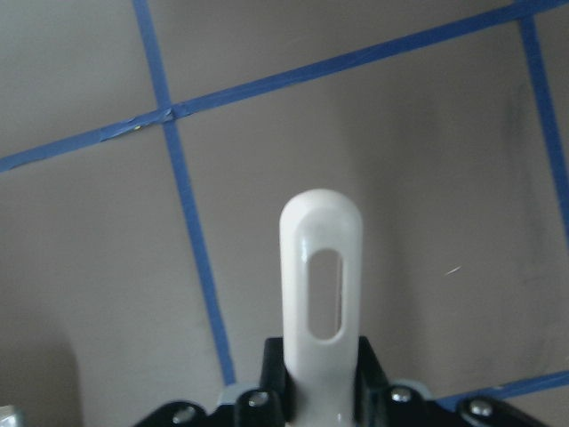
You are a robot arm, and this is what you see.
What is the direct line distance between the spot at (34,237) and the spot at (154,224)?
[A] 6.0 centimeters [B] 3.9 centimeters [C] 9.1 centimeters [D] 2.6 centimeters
C
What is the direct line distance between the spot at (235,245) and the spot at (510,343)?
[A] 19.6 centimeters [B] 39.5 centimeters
A
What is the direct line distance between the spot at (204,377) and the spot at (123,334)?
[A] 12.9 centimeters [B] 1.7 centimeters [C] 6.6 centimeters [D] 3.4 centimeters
C
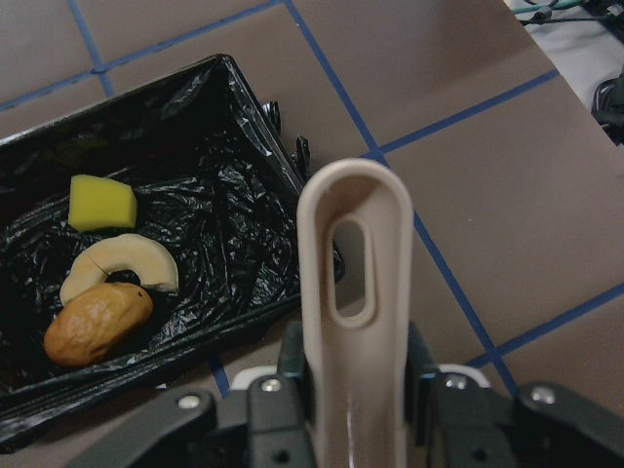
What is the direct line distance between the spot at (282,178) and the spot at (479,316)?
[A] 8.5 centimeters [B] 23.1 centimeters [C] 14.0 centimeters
B
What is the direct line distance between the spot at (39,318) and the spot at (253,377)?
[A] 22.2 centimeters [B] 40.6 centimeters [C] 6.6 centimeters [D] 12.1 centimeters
B
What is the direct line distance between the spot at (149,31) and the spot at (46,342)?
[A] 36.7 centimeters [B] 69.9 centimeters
A
